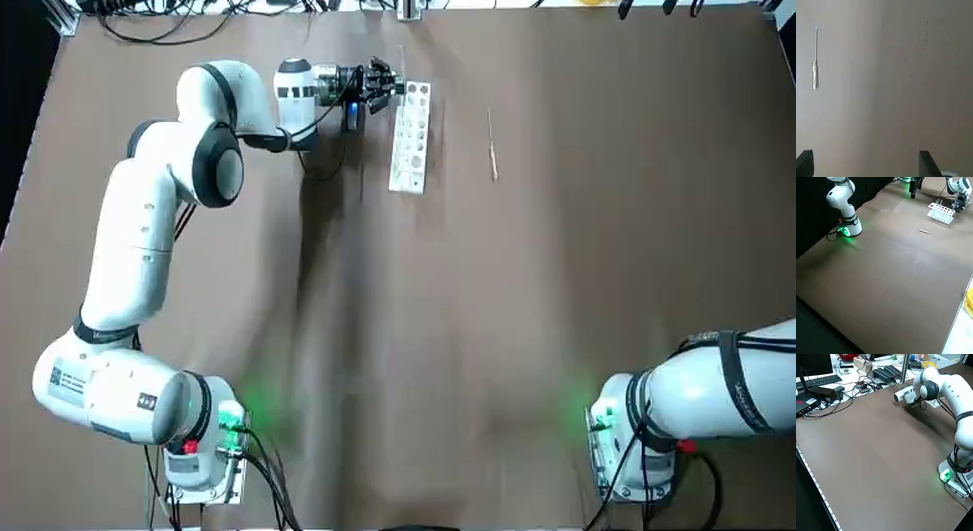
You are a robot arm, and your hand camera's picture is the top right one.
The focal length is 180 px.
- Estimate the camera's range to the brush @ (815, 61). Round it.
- 56 cm.
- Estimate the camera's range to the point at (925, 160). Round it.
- 12 cm.
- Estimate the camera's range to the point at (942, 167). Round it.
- 61 cm.
